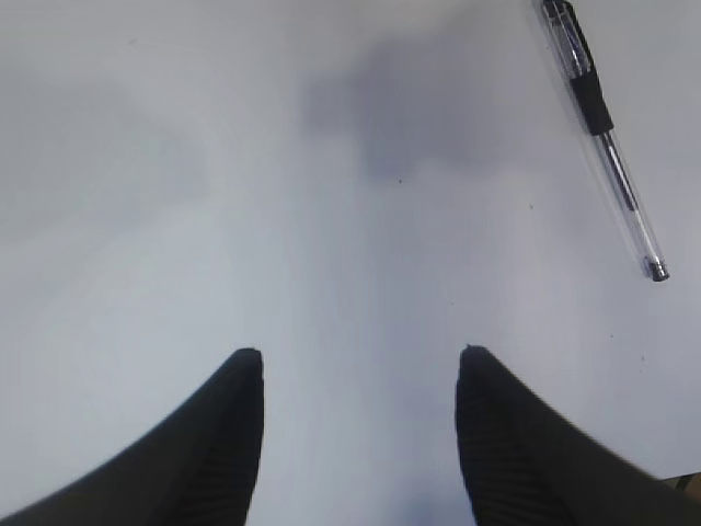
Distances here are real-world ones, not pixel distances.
Question: How far are the spot at pixel (383, 362) and the spot at pixel (93, 504) from each other?
Answer: 8.3 inches

Question: Would you say the spot at pixel (163, 105) is behind the spot at pixel (93, 504), depth-wise, from the camera's view? (yes/no)
Answer: yes

Question: How far off is the spot at pixel (323, 501) from whoever took this picture?
Answer: 10.7 inches

